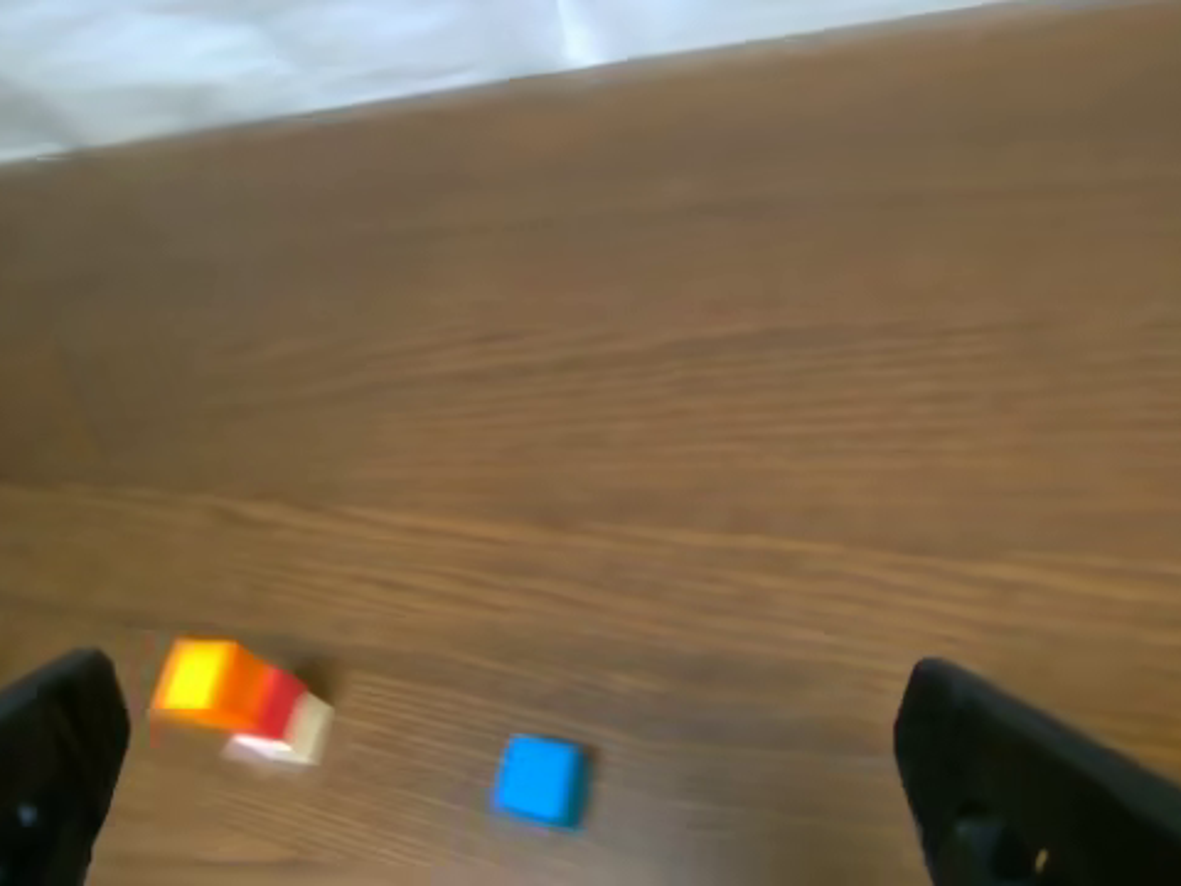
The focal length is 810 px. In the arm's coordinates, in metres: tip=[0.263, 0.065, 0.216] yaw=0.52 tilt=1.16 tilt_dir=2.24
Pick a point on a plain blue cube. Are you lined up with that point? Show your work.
Plain blue cube: pixel (540, 791)
Spot straight below the gripper: below the picture
Error right in the picture ≈ -0.055 m
Error up in the picture ≈ 0.039 m
Picture right, in the arm's axes = (cos(yaw), sin(yaw)) = (cos(0.52), sin(0.52)) = (0.868, 0.497)
Picture up, in the arm's axes = (-sin(yaw), cos(yaw)) = (-0.497, 0.868)
Move = error right × picture right + error up × picture up = -0.055 × (0.868, 0.497) + 0.039 × (-0.497, 0.868) = (-0.067, 0.007) m
Target = tip + move = (0.263, 0.065) + (-0.067, 0.007) = (0.196, 0.072) m
Length of the move = √((-0.067)² + 0.007²) = 0.067 m
Lined up (within 0.02 m)? 0.067 ≥ 0.02, so no
